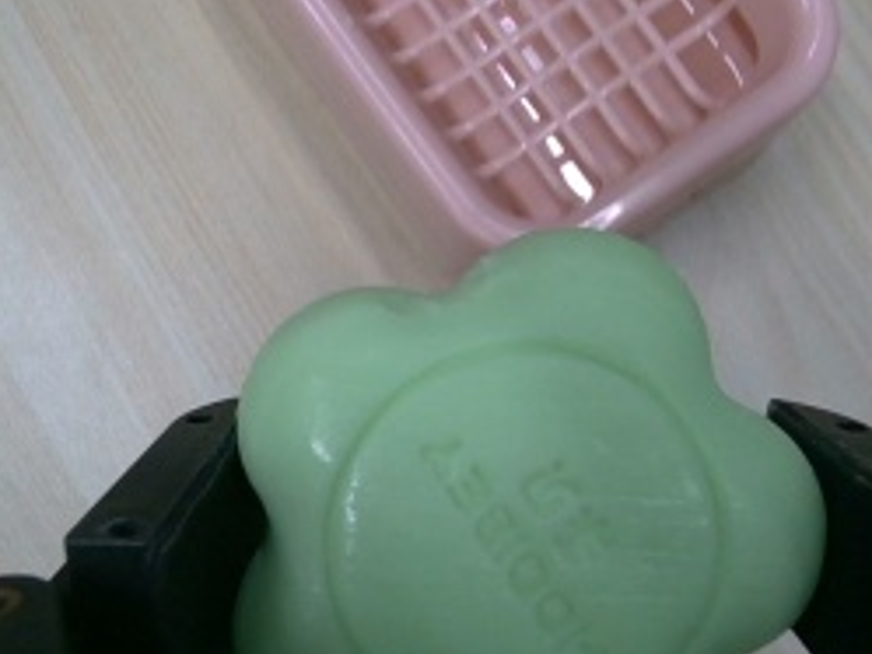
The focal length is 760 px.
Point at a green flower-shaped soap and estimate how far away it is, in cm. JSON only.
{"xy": [548, 536], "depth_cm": 7.0}
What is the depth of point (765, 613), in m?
0.07
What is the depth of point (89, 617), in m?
0.07
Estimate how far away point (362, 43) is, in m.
0.14
